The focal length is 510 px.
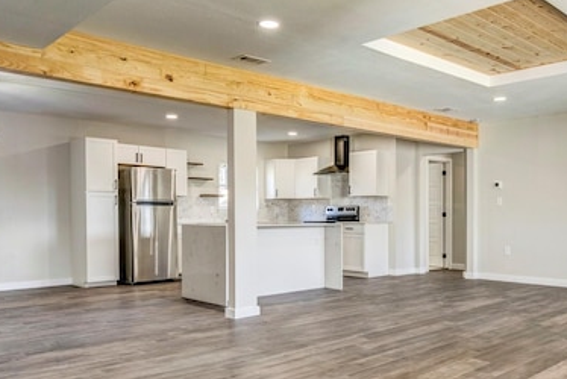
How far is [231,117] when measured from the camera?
5142 millimetres

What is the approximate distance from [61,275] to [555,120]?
7486mm

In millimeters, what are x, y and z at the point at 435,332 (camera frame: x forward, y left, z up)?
(4284, -1315, -1233)

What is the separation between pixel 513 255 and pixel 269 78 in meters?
4.70

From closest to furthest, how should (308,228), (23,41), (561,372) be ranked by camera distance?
(561,372) → (23,41) → (308,228)

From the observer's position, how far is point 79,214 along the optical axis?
7725mm

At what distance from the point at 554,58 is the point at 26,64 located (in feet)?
15.2

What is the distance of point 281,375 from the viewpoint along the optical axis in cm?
331

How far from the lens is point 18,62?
13.2 ft

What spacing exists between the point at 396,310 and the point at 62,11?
13.2 ft

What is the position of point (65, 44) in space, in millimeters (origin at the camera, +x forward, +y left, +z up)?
(4168, 1631, 1099)

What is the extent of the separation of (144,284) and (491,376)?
19.3 ft

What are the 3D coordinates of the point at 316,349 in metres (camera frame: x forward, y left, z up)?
(3.88, -0.26, -1.21)

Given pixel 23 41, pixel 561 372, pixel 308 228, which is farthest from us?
pixel 308 228

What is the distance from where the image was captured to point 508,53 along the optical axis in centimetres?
478

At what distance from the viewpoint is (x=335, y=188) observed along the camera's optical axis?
30.8ft

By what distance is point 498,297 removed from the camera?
19.6ft

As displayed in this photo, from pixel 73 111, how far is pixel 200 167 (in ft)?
8.17

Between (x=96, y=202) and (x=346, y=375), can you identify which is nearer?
(x=346, y=375)

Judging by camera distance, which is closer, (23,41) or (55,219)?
(23,41)

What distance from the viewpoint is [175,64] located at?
469 cm

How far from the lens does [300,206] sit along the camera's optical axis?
396 inches

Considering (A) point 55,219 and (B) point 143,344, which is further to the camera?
(A) point 55,219
